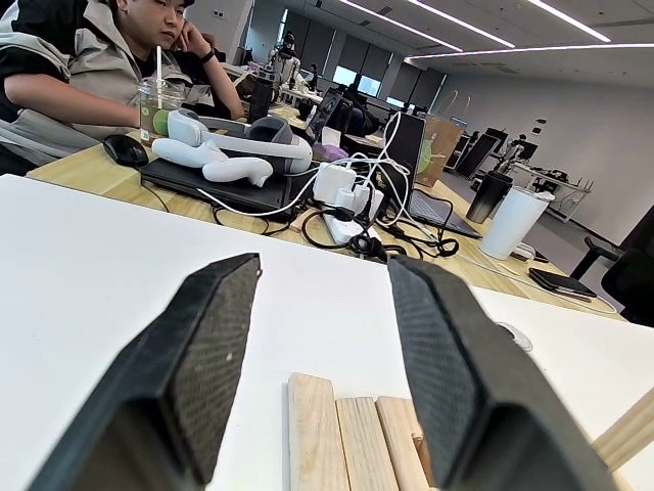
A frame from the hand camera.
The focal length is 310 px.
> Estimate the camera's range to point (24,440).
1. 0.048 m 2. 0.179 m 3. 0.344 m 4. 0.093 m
2. 0.179 m
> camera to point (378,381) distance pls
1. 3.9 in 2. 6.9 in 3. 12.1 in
3. 12.1 in
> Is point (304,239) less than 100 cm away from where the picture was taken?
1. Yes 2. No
1. Yes
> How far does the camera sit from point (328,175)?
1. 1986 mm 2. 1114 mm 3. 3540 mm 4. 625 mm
4. 625 mm
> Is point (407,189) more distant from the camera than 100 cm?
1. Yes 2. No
2. No
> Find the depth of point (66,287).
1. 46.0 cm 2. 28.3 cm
2. 28.3 cm
